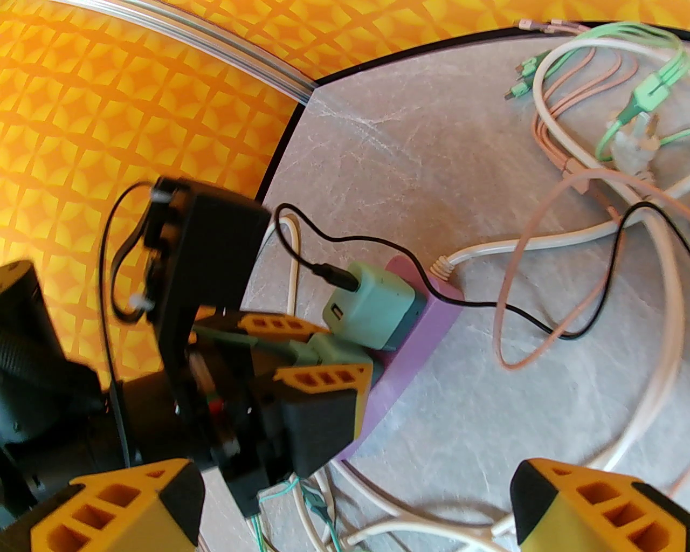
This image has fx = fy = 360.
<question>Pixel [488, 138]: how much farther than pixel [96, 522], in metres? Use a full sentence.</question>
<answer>Depth-wise, pixel [488, 138] exceeds pixel [96, 522] by 0.184 metres.</answer>
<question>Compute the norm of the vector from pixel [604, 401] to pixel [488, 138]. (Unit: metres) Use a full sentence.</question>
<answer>Pixel [488, 138] lies at a distance from pixel [604, 401] of about 0.198 metres.</answer>
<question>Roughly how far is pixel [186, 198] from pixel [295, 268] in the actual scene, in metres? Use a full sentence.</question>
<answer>Measured in 3D, the distance from pixel [186, 198] to pixel [295, 268] is 0.265 metres.</answer>
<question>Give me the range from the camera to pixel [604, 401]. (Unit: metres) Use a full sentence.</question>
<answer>The depth of pixel [604, 401] is 0.144 metres.</answer>
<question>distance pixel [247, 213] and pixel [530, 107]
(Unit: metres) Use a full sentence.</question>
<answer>A string stretched from pixel [247, 213] to pixel [530, 107] would measure 0.224 metres.</answer>
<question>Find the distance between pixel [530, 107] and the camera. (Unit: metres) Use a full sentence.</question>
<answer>The distance from the camera to pixel [530, 107] comes out to 0.213 metres.</answer>
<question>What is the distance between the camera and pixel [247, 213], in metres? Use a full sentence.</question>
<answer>From where the picture was taken, pixel [247, 213] is about 0.117 metres away.</answer>
